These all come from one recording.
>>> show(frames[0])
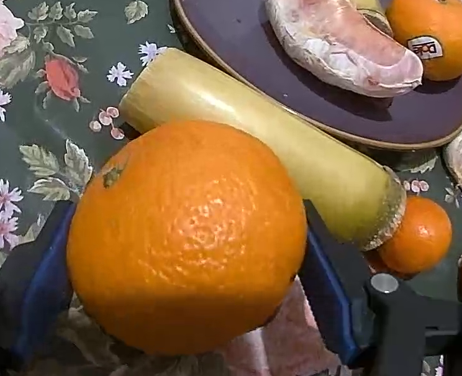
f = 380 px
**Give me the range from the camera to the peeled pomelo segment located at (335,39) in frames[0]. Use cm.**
Approximately 16.5 cm.

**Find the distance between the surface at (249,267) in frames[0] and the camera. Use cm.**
Approximately 8.3 cm.

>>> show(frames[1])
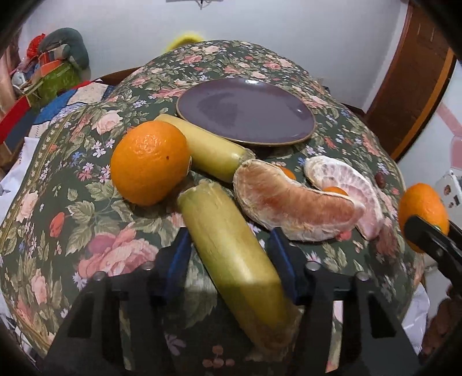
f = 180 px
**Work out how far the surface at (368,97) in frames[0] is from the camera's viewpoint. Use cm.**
Approximately 18.3 cm.

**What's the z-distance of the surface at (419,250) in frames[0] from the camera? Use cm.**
Approximately 13.4 cm.

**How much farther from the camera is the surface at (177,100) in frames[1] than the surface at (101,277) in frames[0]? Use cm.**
15.8 cm.

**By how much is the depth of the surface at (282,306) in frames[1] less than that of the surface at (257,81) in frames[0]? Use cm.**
8.4 cm.

